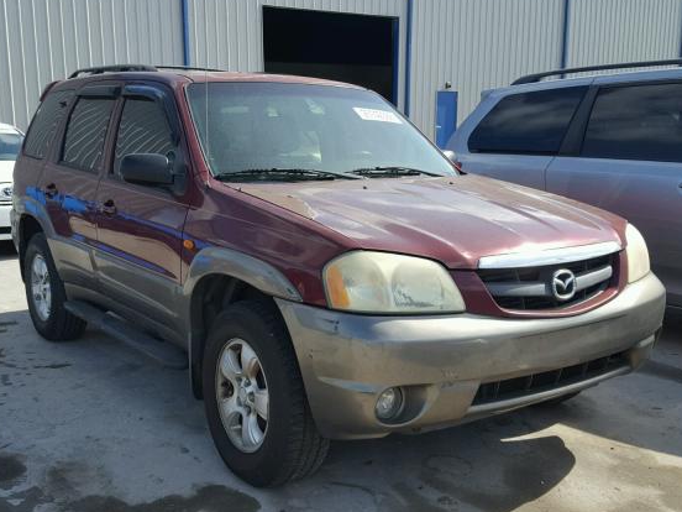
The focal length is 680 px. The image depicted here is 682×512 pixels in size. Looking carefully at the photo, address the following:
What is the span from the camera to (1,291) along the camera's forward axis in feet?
21.4

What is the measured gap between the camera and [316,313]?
247 cm

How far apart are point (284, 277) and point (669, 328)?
3906 millimetres

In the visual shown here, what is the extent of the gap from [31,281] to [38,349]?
23.3 inches

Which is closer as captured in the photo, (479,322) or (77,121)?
(479,322)

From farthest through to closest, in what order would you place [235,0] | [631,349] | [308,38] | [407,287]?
[308,38] > [235,0] > [631,349] > [407,287]

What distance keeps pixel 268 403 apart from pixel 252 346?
23 centimetres

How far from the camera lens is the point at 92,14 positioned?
11911 millimetres

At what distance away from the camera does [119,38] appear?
12254mm

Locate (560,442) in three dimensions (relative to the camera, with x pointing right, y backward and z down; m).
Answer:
(1.07, -3.37, 0.91)

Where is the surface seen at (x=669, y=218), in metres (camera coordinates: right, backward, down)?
(2.14, -4.44, -0.25)

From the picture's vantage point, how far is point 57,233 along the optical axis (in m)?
4.50

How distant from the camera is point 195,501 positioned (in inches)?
111

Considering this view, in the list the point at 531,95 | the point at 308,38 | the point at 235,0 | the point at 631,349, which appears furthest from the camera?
the point at 308,38

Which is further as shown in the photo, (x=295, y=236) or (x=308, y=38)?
(x=308, y=38)

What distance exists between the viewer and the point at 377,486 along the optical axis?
2944 millimetres

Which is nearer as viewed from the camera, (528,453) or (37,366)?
(528,453)

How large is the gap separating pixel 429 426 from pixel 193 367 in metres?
1.26

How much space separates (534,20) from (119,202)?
16.1m

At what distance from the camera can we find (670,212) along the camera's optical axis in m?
4.44

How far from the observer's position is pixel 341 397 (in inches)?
96.5

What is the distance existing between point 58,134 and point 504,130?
3446 millimetres

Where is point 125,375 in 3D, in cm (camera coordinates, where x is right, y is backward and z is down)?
(-135, -431, 75)
